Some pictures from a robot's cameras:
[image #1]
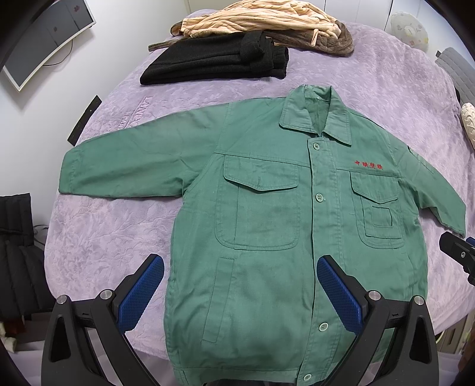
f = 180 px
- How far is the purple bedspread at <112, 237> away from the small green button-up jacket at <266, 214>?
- 0.295 meters
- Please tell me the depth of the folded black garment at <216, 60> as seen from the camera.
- 0.390 meters
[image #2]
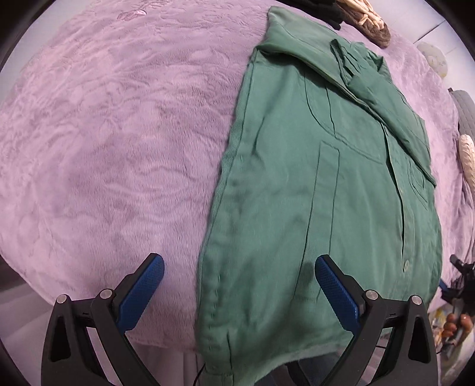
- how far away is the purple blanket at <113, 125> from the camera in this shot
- 0.109 meters
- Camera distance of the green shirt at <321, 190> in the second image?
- 0.147 meters
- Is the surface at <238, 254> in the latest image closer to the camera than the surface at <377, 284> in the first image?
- yep
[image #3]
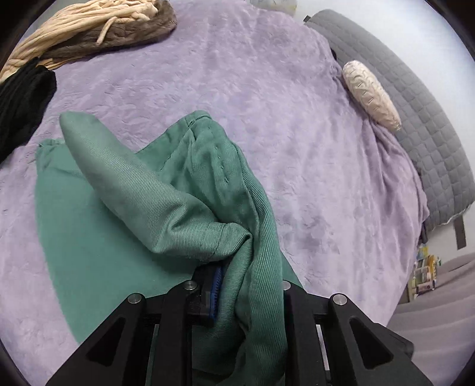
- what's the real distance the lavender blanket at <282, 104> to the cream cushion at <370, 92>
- 0.346 meters
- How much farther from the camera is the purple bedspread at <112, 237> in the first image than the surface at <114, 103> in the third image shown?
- 0.053 meters
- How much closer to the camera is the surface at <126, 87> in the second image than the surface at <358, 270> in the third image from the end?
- 0.133 meters
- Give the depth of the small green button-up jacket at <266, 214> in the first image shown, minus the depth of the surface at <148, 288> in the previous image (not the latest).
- 0.209 meters
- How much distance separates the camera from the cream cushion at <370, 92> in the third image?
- 0.406 meters
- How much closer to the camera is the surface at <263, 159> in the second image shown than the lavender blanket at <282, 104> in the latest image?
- 0.289 meters
